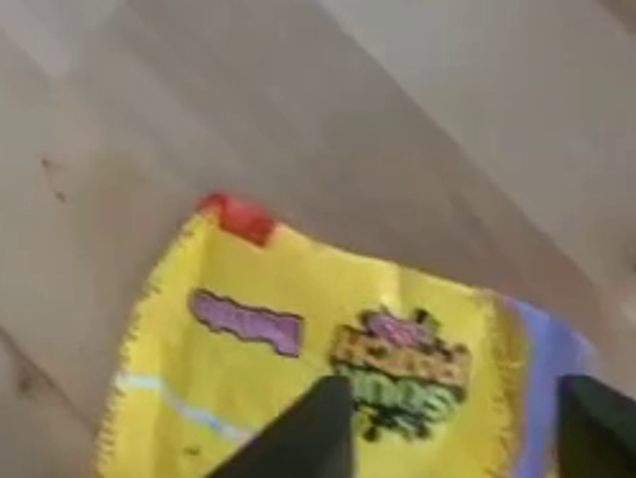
Prompt: distance from camera to the spot at (320, 446)?
a) 53 mm
b) 130 mm
c) 83 mm
d) 34 mm
Response: c

Prompt: I'd like the distance from the camera to the spot at (287, 223).
a) 148 mm
b) 210 mm
Response: a

Prompt: Depth reading at the spot at (174, 443)?
a) 142 mm
b) 91 mm
Response: a

Prompt: What's the depth of the spot at (532, 65) in this frame?
a) 231 mm
b) 132 mm
Response: b

Prompt: depth of the spot at (504, 8)
a) 258 mm
b) 132 mm
c) 506 mm
Response: b

Prompt: Estimate the distance that separates the spot at (320, 446) and the spot at (504, 8).
a) 140 mm
b) 81 mm
Response: b

Prompt: how far away is the spot at (287, 223) from the spot at (468, 172)
a) 33 mm
b) 55 mm
Response: a

Prompt: depth of the spot at (468, 172)
a) 36 mm
b) 71 mm
c) 138 mm
d) 270 mm
Response: c

